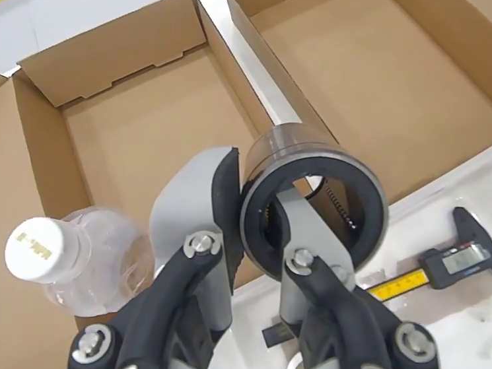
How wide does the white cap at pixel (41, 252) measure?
about 3.3 cm
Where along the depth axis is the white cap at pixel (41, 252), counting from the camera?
about 14.2 cm
